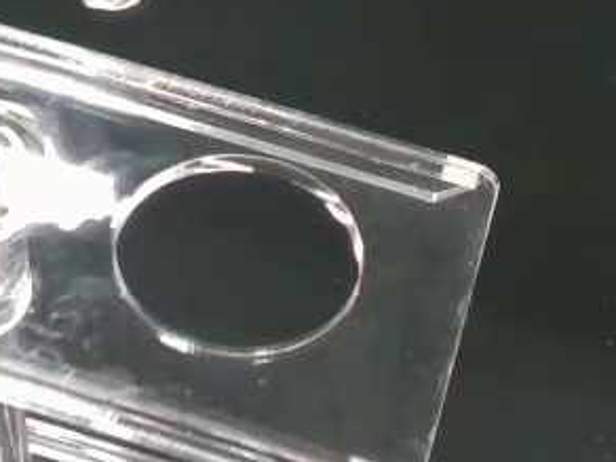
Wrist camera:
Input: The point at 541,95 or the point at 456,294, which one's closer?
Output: the point at 456,294
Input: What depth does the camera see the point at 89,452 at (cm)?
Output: around 40.4 cm
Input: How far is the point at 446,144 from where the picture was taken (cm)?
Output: around 50.1 cm
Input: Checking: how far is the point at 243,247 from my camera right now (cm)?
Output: around 23.5 cm
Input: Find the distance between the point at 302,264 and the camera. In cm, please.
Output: around 23.4 cm
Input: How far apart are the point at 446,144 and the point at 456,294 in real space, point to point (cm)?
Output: around 27.7 cm
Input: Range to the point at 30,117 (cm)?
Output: around 24.8 cm
